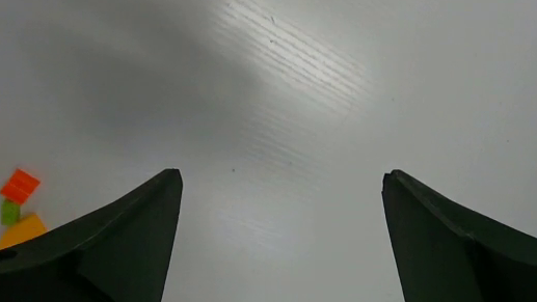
Moving the green brick @ [9, 212] which way, left or right, would make it less off-centre in the picture?
right
If this photo were rotated 180 degrees, would the tiny orange plastic brick @ [30, 227] end up left of centre?
no
If the robot turns its camera a little to the left, does the tiny orange plastic brick @ [30, 227] move toward the middle of the view?
yes
In the camera view, which side of the green brick @ [9, 212], right or left, faces toward the gripper?
right
